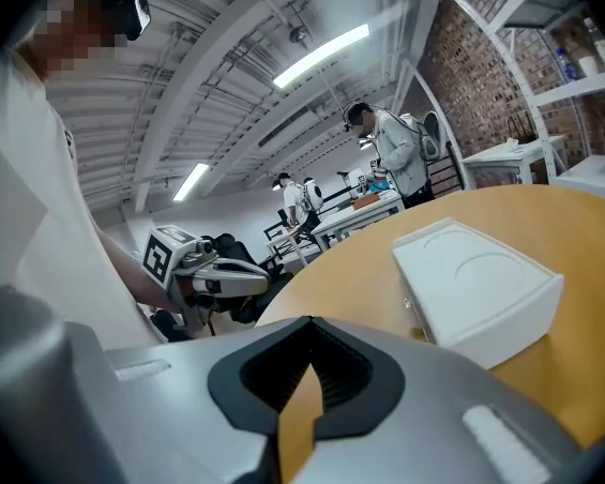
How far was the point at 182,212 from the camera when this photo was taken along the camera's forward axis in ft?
10.674

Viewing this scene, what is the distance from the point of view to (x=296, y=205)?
2.353 m

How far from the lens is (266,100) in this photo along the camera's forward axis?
210.3 cm

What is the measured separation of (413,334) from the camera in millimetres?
167

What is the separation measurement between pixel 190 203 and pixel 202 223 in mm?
563

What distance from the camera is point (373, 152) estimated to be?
13.531 ft

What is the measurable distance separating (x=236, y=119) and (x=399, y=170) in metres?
2.761

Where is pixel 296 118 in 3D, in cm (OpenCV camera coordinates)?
(-17.6, -265.9, 297.5)

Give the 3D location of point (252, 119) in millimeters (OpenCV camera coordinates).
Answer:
(-935, -2191, 2442)

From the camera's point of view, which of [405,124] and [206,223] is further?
[206,223]

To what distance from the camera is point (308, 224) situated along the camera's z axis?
2421 millimetres

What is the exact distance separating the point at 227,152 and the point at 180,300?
368.7 centimetres

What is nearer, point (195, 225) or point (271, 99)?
point (271, 99)

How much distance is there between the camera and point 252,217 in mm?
4568

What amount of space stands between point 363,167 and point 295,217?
3287mm

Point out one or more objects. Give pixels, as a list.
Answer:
- box (477, 290)

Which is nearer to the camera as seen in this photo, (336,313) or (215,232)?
(336,313)

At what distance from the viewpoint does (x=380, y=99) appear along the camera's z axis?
2678 mm
